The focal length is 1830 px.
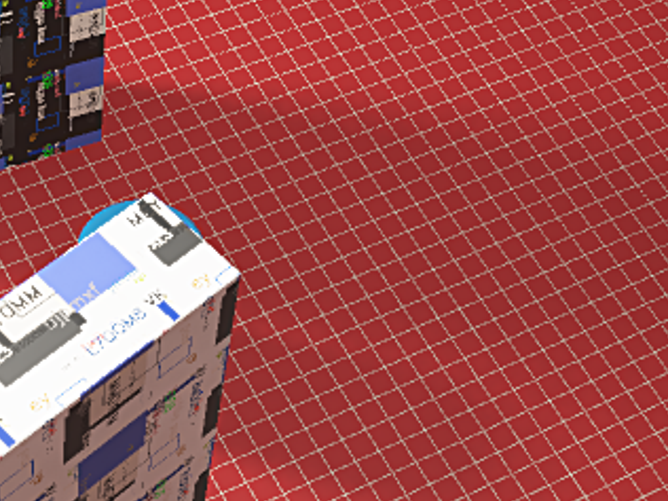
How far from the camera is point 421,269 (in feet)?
3.82

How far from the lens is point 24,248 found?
1.14 m

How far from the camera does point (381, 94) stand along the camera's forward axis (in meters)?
1.24

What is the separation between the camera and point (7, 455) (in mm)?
730

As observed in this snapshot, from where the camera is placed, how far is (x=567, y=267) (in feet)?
3.87

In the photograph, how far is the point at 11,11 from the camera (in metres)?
1.05

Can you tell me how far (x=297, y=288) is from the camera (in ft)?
3.75
